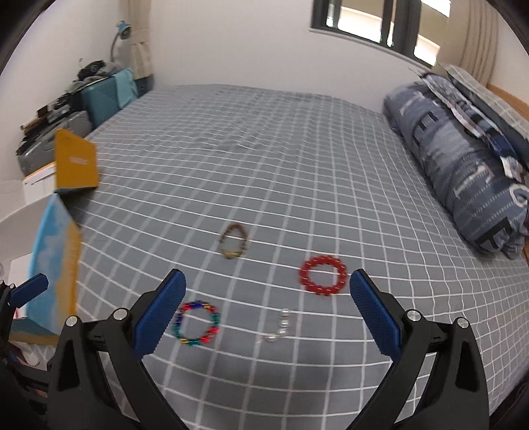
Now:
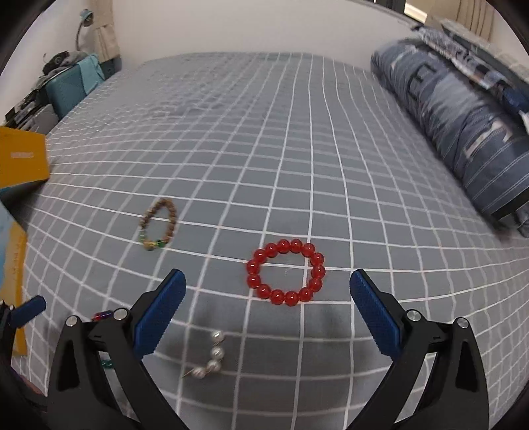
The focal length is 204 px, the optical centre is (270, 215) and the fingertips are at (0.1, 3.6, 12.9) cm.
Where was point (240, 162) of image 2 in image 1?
[286, 199]
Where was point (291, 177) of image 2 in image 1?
[323, 213]
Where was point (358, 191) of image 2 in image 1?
[368, 225]
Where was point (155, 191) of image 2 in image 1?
[223, 215]
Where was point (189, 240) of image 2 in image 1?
[258, 253]
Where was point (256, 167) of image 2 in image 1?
[298, 204]
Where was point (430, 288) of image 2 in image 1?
[417, 291]
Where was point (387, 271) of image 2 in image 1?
[385, 278]
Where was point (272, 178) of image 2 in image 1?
[310, 213]
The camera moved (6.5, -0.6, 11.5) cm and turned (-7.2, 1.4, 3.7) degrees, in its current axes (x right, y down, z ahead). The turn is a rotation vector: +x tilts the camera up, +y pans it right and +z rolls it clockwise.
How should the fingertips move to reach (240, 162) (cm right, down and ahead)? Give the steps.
Match in image 1: (286, 199)
Lens distortion: small
With the camera's turn undone = (286, 199) rotated by (7.2, -1.4, -3.7) degrees = (279, 172)
Parallax in x = 279 - 240 = 39 px
Pixels from centre = 279 - 270 = 9 px
Depth = (focal length * move right - pixels from centre * move ahead) / parallax = (204 * 6.5 - 9 * 11.5) / 39 = (1326 - 103.5) / 39 = 1222.5 / 39 = 31.3 cm
Right of the camera: about -4.7 cm
Down from the camera: about -8.4 cm
From the fingertips = (right, down, depth) - fingertips = (-4.7, -8.4, 31.3) - (0.1, 3.6, 12.9) = (-4.8, -12.0, 18.4) cm
Between the fingers? no
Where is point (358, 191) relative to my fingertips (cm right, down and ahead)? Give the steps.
Match in image 1: (368, 225)
Lens distortion: small
With the camera's turn undone = (368, 225) rotated by (7.2, -1.4, -3.7) degrees = (362, 193)
Parallax in x = 362 - 358 = 4 px, too small to triangulate
Depth by eye: about 27.9 cm
Right of the camera: about 13.1 cm
Down from the camera: about -3.5 cm
From the fingertips = (right, down, depth) - fingertips = (13.1, -3.5, 27.9) - (0.1, 3.6, 12.9) = (13.0, -7.1, 15.0) cm
Between the fingers? no
